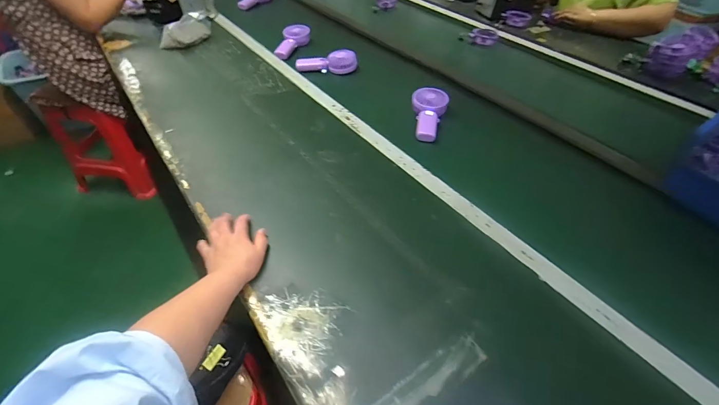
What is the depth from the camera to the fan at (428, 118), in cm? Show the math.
Edge pixels: (430, 87), (430, 142)
Actual size across the line of sight ~ 13.7 cm
Size in the image = 142 - 87 = 55 px
Focal length ~ 340 px
Distance = focal length * actual size / size in the image = 340 * 13.7 / 55 = 84.7 cm
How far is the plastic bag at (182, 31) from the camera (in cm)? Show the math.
Edge pixels: (160, 41), (210, 24)
Actual size across the line of sight ~ 17.9 cm
Size in the image = sqrt((210 - 160)**2 + (41 - 24)**2) = 53 px
Distance = focal length * actual size / size in the image = 340 * 17.9 / 53 = 114.8 cm
